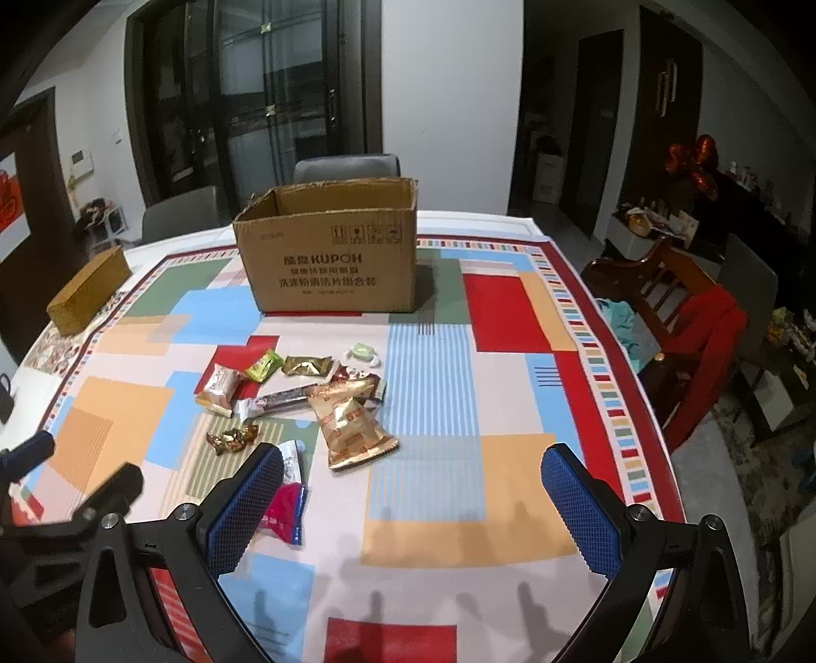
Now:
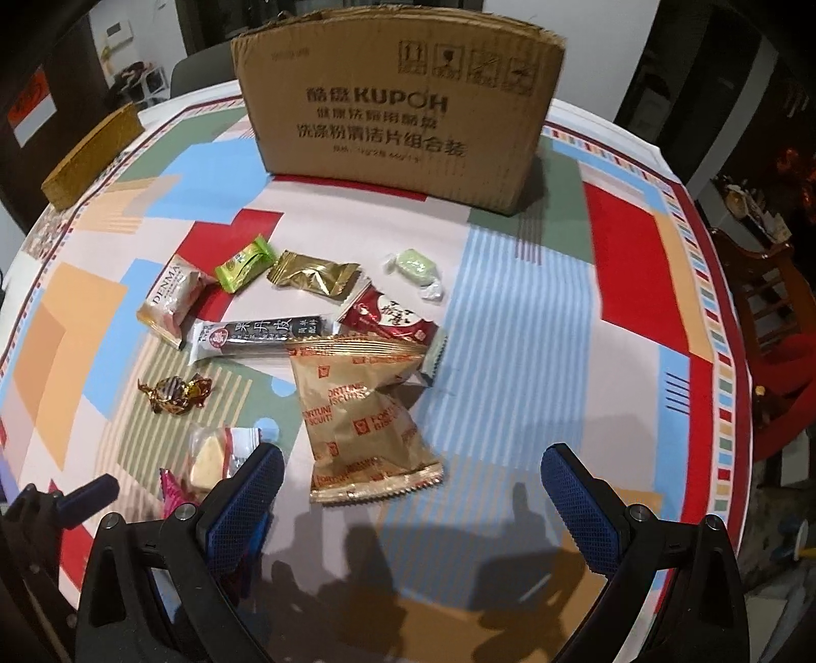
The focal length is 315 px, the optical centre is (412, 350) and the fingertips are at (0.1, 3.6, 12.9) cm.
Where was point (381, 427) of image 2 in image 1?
[359, 415]
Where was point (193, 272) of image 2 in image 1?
[233, 371]
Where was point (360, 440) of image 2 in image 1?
[350, 424]
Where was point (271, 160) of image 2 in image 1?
[262, 303]
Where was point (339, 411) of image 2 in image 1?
[338, 412]
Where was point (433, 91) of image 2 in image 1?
[352, 252]
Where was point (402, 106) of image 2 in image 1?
[338, 263]
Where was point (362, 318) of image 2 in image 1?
[340, 379]
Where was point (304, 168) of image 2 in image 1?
[285, 306]
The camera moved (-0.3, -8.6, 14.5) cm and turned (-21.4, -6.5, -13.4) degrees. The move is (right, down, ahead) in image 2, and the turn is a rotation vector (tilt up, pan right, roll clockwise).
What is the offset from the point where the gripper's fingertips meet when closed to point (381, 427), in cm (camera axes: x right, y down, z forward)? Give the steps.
In image 1: (359, 415)
Lens distortion: small
Corrected for the turn = (359, 415) rotated by (21.4, 6.5, 13.4) degrees = (396, 287)
Parallax in y = 287 - 427 = -140 px
Pixels from centre = 287 - 350 = -63 px
Depth = (focal length × move down - pixels from centre × move ahead) / parallax = (315 × (-8.6) - (-63) × 14.5) / (-140) = (-2709 - (-913.5)) / (-140) = -1795.5 / (-140) = 12.8 cm
Right of the camera = (x - centre x) × depth / focal length = (381 - 412) × 12.8 / 315 = -1.3 cm
Down from the camera = (y - centre y) × depth / focal length = (427 - 350) × 12.8 / 315 = 3.1 cm
Offset = (right, down, depth) - fingertips = (-1.3, 3.1, 12.8) - (0.1, 3.6, 12.9) = (-1.4, -0.5, -0.1) cm
Between the fingers? yes
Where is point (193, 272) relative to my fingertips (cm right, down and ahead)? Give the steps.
In image 1: (233, 371)
Lens distortion: too large to triangulate
Depth by eye ≈ 17.3 cm
Right of the camera ≈ -15.1 cm
Down from the camera ≈ -5.4 cm
Offset = (right, down, depth) - fingertips = (-15.1, -5.4, 17.3) - (0.1, 3.6, 12.9) = (-15.2, -9.0, 4.4) cm
Between the fingers? no
